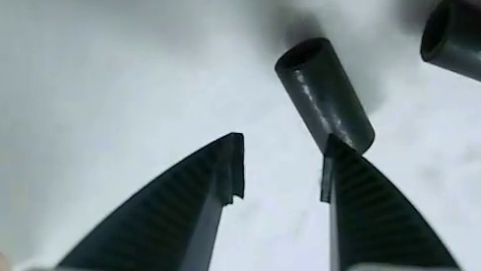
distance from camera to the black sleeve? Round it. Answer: 12 centimetres
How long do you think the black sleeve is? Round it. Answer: 3 centimetres
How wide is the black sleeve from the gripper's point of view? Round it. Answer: 2 centimetres
